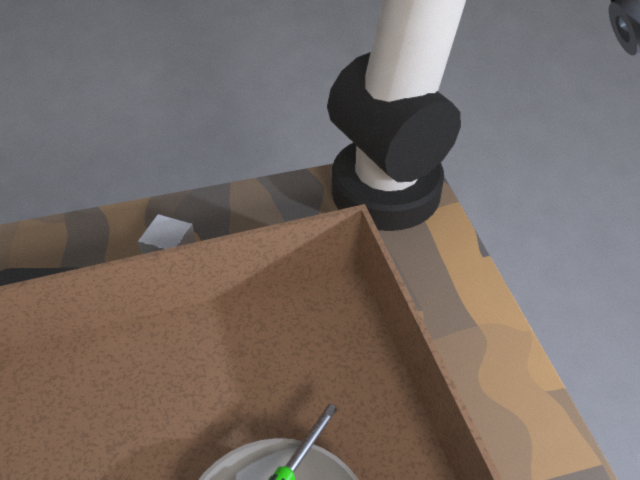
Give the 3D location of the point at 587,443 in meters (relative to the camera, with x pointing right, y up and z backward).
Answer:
(0.203, -0.154, -0.523)

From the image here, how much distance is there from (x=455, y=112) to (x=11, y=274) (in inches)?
16.85

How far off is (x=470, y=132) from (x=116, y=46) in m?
1.179

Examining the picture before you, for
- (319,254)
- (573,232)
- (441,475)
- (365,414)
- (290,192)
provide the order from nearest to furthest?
(441,475), (365,414), (319,254), (290,192), (573,232)

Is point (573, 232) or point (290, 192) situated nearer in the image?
point (290, 192)

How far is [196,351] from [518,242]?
124.1 cm

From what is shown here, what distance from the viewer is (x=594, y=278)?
1592 millimetres

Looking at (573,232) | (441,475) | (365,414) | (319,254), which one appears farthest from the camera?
(573,232)

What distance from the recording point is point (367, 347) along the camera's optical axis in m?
0.578

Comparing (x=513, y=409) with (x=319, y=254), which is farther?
(x=319, y=254)

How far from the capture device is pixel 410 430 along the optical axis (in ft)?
1.731

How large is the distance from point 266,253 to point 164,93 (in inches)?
63.57

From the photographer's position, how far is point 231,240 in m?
0.566

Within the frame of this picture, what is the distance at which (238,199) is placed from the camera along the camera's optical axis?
0.702 meters

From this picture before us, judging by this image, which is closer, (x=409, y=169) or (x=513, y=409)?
(x=513, y=409)

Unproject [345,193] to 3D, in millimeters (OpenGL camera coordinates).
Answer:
(24, 44, -660)

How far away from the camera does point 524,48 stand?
87.89 inches

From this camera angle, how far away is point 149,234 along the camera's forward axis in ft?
2.030

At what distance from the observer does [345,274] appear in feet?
2.071

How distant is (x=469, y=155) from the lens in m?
1.883

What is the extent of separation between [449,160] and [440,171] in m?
1.225

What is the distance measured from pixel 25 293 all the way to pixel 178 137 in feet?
4.761

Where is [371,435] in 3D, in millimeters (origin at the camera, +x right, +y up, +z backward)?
(39, -149, -525)
